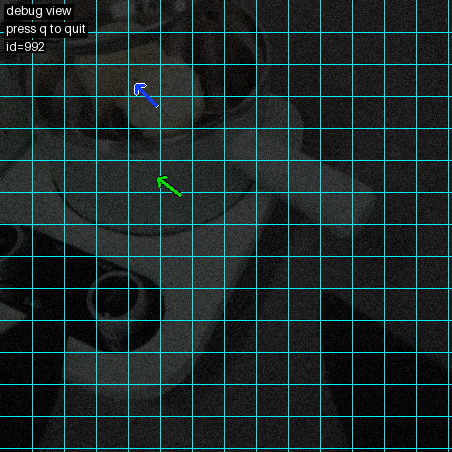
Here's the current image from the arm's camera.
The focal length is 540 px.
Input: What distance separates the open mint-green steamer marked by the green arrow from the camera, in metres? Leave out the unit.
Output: 0.31
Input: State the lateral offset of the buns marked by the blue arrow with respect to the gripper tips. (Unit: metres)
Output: left: 0.04
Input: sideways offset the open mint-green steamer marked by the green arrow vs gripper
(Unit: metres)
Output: left: 0.02
